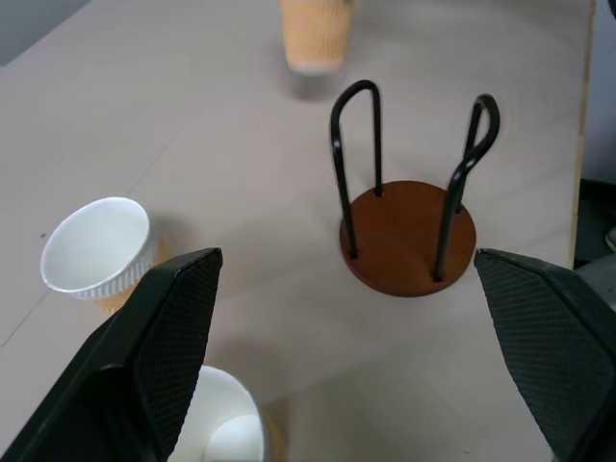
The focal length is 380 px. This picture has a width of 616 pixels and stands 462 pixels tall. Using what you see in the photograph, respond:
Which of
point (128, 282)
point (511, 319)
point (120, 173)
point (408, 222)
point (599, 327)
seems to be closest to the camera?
point (599, 327)

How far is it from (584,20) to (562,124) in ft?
0.537

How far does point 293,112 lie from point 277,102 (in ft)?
0.091

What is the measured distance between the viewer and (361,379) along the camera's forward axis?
0.811 feet

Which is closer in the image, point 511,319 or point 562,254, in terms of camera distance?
point 511,319

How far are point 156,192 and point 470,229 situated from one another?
0.295 meters

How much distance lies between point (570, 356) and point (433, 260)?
0.709 feet

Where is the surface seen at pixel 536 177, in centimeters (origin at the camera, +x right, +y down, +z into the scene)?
(18.7, -4.6, 30.8)

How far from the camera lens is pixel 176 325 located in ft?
0.237

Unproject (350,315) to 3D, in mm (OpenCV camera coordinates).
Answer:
(31, 59, 274)

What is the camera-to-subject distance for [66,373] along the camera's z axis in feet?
0.193

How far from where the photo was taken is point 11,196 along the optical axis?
0.427m

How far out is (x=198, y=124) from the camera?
42.9 centimetres

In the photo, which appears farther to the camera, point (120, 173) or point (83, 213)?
point (120, 173)

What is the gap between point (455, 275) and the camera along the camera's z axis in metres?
0.269

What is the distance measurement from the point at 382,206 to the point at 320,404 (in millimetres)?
159

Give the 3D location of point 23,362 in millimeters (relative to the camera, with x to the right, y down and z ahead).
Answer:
(-234, 107, 308)

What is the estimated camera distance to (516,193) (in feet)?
0.994

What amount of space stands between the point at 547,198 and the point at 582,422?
0.279 meters

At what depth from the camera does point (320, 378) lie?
25.3 cm

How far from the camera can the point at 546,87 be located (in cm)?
36.3

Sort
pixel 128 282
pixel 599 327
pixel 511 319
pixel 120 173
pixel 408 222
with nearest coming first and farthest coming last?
pixel 599 327 → pixel 511 319 → pixel 128 282 → pixel 408 222 → pixel 120 173

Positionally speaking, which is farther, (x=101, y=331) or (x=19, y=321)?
(x=19, y=321)
